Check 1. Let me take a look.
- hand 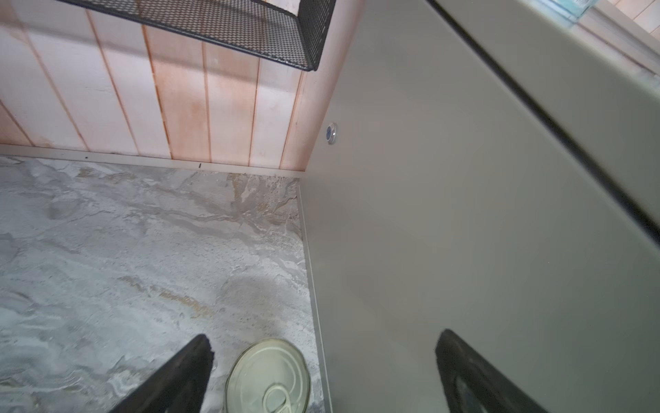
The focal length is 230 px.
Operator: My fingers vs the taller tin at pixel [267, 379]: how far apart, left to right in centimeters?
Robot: Maybe 4.7 cm to the left.
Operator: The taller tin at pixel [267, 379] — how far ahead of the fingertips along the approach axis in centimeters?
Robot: Roughly 6.1 cm ahead of the tips.
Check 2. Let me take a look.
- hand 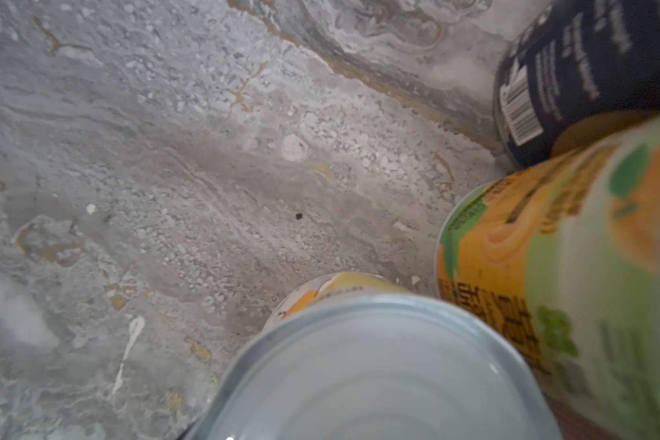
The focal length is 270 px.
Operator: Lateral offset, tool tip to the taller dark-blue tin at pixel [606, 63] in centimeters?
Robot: It comes to 6.7 cm to the right.
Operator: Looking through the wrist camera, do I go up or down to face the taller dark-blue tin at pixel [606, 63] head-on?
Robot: Shift up.
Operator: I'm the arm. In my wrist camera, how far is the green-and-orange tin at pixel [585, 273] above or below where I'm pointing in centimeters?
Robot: It's 6.4 cm up.
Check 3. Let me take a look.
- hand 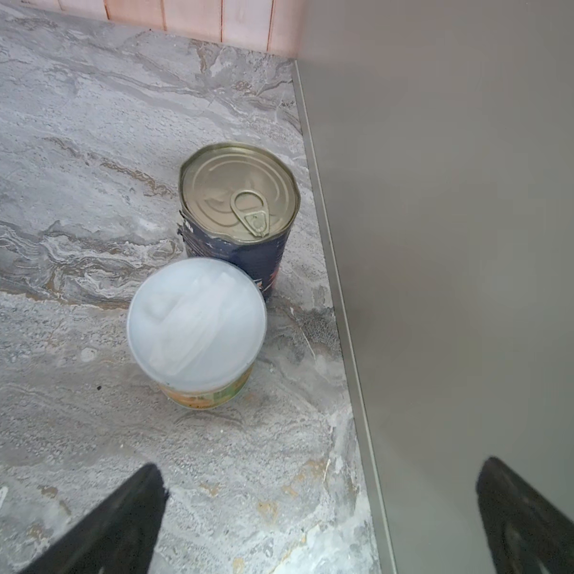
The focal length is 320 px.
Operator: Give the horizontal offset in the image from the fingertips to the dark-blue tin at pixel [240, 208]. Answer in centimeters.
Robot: Approximately 4.6 cm to the left.
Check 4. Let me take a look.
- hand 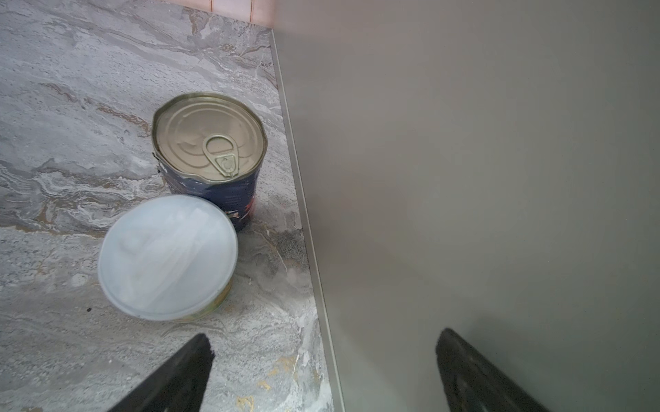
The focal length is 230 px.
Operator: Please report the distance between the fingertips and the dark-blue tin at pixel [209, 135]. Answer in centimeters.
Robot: My estimate: 14.6 cm.
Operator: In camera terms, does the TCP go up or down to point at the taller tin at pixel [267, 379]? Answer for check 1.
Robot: Direction: down.
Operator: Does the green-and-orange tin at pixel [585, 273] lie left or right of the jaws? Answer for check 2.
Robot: Going by the photo, right.
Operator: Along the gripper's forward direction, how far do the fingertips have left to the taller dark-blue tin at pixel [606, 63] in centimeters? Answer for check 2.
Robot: About 2.2 cm.
